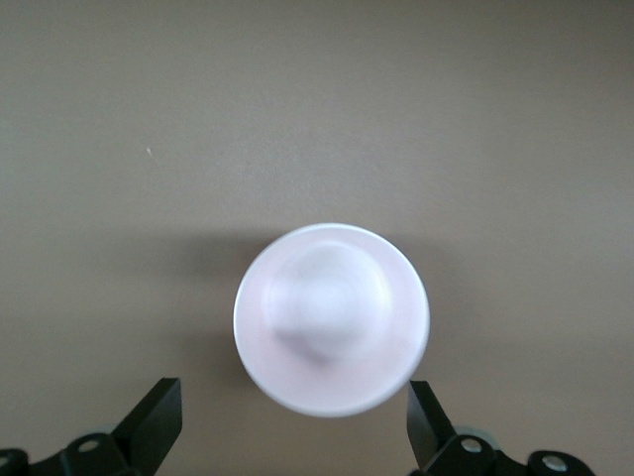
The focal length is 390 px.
1. Say the depth of the surface at (523,240).
11.0 in
2. So how far away from us is the spot at (331,316) in this picture?
10.8 in
3. How far away from the viewer does the surface at (199,358) sit?
11.0 in
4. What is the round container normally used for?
holding food or drink
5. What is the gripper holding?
The gripper isn't holding anything, as its fingers are spread apart.
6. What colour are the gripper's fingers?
black
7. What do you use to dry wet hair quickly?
a hair dryer
